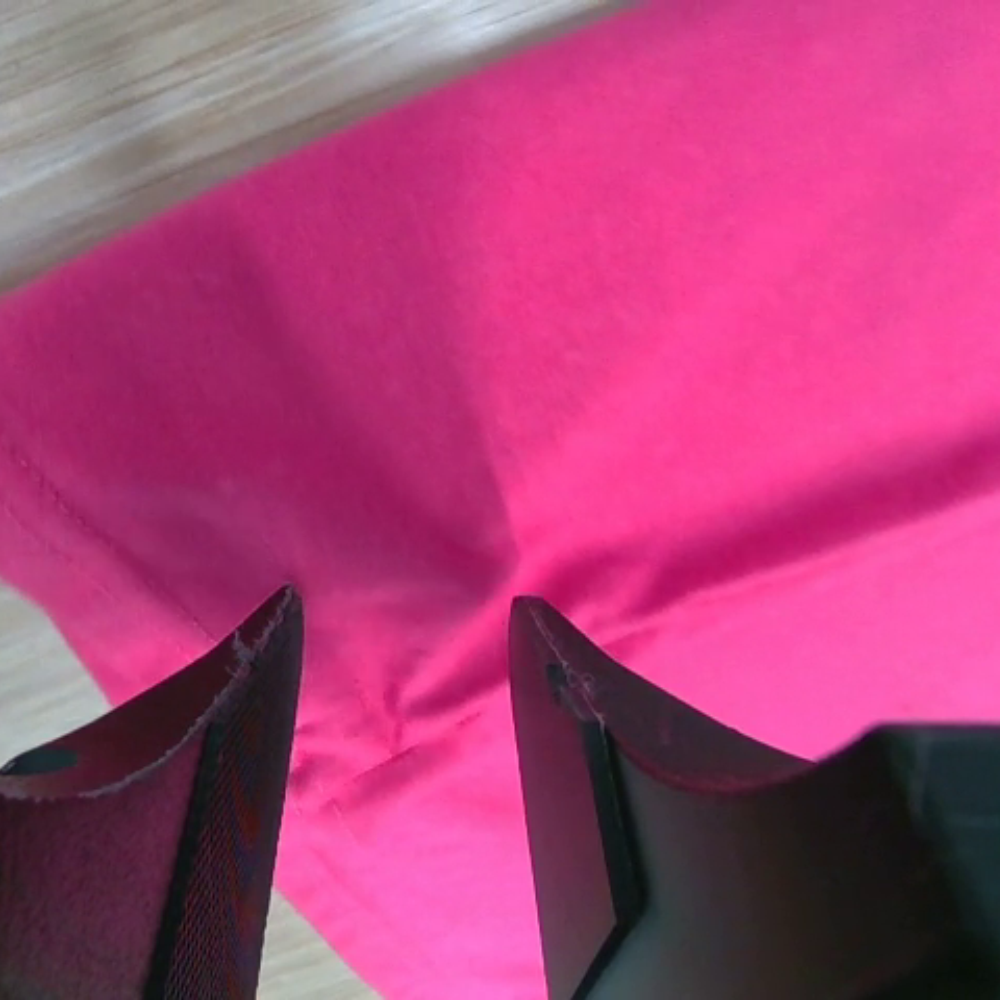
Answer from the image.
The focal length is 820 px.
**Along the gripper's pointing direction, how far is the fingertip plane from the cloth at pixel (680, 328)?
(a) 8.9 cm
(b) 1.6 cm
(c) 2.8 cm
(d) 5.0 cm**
c

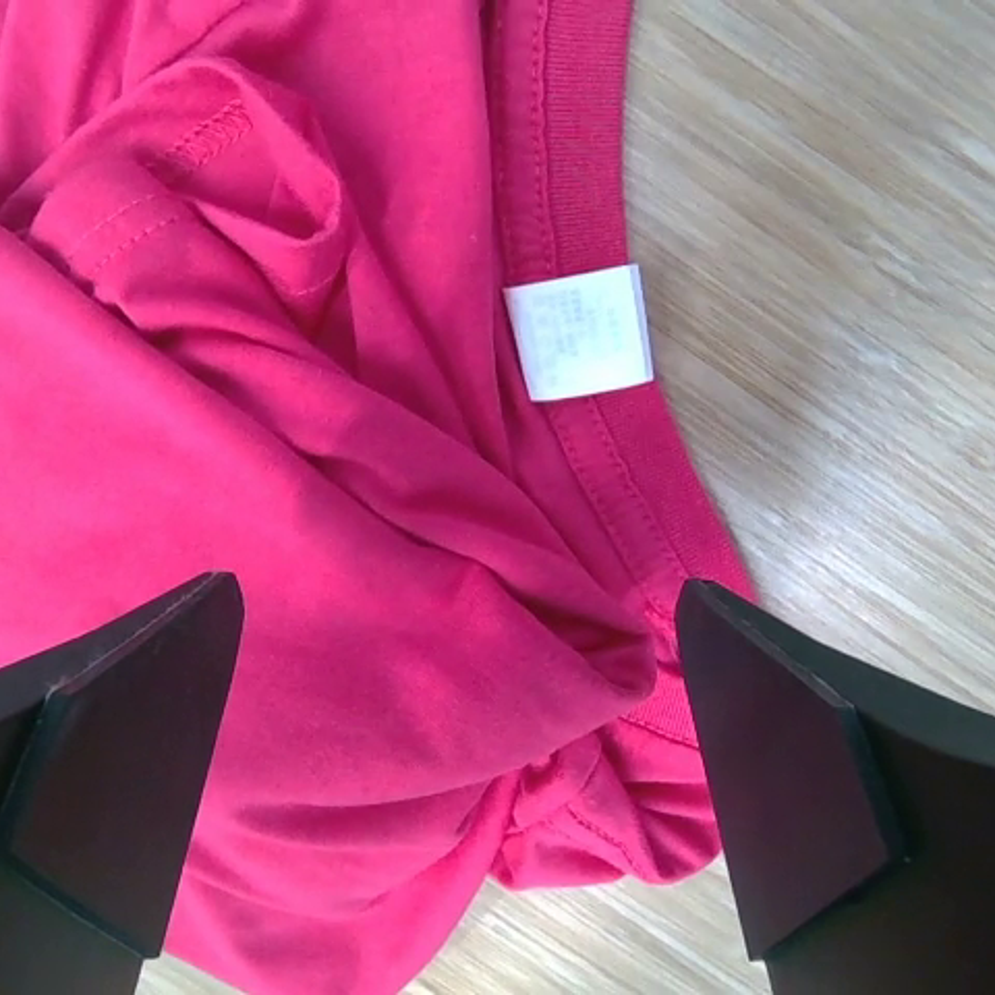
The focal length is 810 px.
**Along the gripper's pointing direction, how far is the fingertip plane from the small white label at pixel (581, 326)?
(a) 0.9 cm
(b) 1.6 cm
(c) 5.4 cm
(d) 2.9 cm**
c

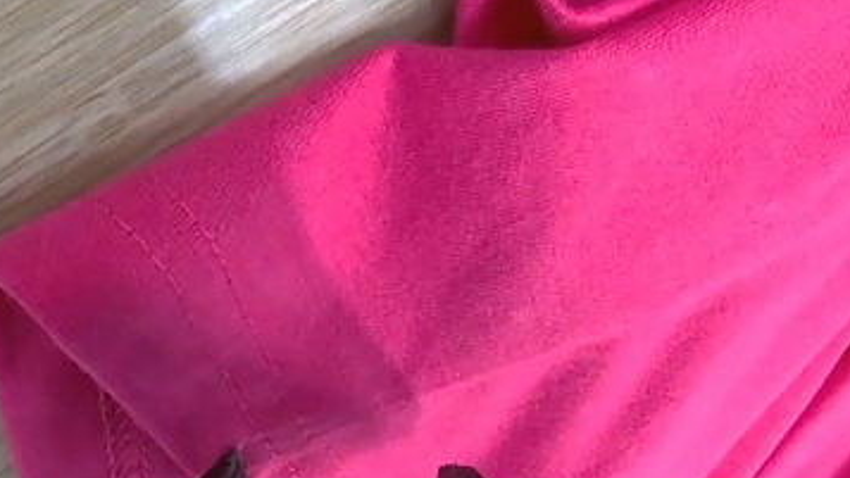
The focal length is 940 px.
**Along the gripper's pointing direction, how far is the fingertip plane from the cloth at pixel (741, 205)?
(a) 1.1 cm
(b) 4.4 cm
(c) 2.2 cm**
c

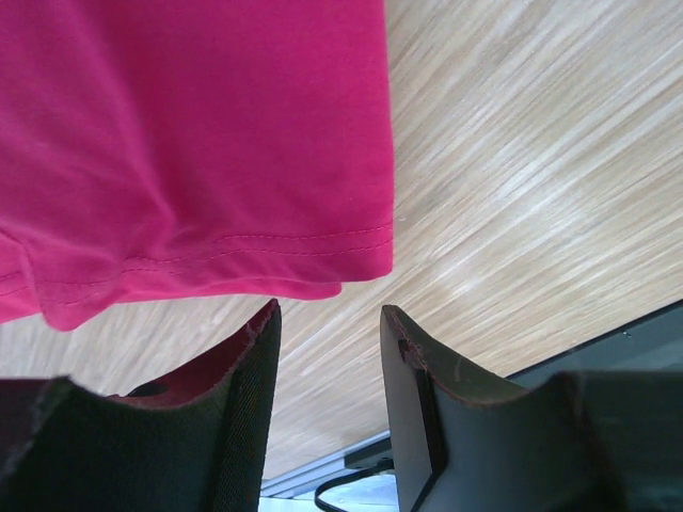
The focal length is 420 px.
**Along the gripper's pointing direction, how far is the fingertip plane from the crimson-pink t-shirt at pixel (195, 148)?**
1.6 cm.

